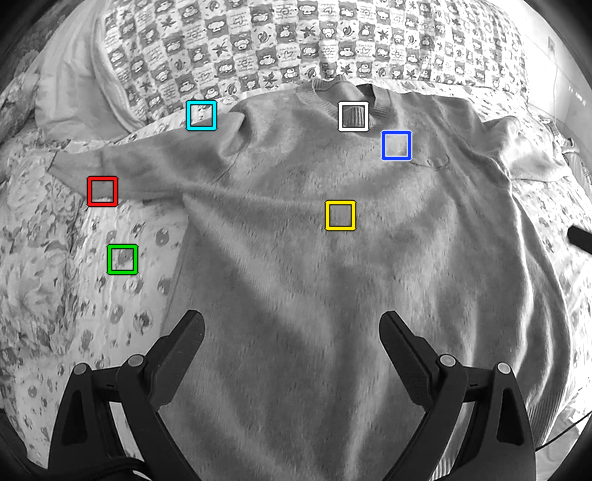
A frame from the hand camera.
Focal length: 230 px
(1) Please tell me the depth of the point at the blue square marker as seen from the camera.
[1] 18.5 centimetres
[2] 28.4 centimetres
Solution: 2
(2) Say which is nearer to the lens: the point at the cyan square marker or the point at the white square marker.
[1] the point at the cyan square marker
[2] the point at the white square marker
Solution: 2
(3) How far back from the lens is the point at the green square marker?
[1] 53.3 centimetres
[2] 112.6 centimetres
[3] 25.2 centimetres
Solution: 3
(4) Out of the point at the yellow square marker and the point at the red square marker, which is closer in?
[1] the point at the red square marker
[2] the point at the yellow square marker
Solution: 2
